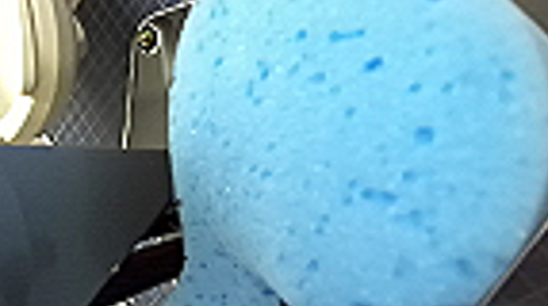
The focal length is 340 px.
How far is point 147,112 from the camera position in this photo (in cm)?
58.5

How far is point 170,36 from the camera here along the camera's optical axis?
1.883ft

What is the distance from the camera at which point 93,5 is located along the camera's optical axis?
1.060 meters

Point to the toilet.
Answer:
(5,59)

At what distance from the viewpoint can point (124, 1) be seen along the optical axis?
1000 millimetres

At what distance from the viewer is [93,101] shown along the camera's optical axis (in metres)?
0.983

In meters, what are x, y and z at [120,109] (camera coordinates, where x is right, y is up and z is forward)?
(-0.437, 0.126, 0.934)

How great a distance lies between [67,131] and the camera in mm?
1036

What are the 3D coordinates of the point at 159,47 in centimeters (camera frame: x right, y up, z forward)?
(-20.1, 18.5, 57.7)

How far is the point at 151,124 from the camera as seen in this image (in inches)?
22.70

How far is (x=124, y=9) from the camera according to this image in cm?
100.1

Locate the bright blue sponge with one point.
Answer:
(369, 147)
